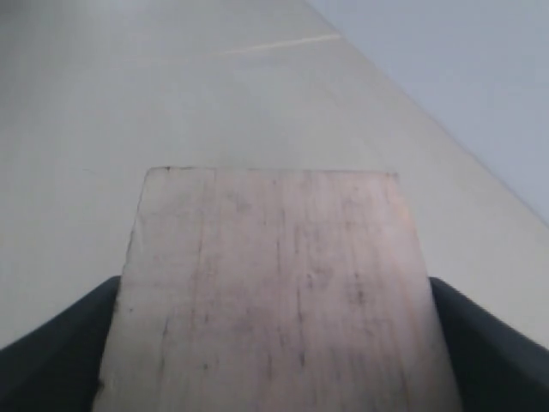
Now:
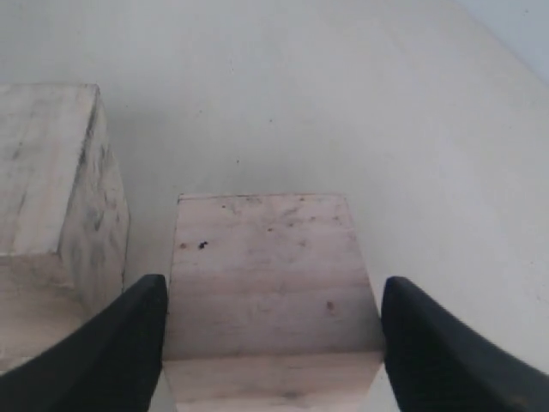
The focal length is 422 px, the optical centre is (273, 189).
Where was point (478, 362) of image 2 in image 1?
on the gripper
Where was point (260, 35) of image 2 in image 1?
[277, 167]
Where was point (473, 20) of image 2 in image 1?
[432, 122]
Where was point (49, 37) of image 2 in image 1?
[123, 200]
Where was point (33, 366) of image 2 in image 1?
on the gripper
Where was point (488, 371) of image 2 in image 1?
on the gripper
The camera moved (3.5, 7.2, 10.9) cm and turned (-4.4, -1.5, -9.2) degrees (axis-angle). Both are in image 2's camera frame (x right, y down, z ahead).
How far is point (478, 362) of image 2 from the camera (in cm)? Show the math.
Match in image 1: it moves with the camera, so can't triangulate
Depth: about 7.5 cm
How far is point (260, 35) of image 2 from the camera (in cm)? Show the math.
Match in image 1: (277, 167)
Lens distortion: small
Without the rotation = (277, 167) rotated by (4.4, 1.5, 9.2) degrees = (294, 136)
Shift in y = 136 - 35 = 101 px
Pixels from centre = 136 - 189 = -53 px
Depth = (focal length * move down - pixels from centre * move ahead) / shift = (422 * 7.2 - (-53) * 10.9) / 101 = (3038.4 - (-577.7)) / 101 = 3616.1 / 101 = 35.8 cm
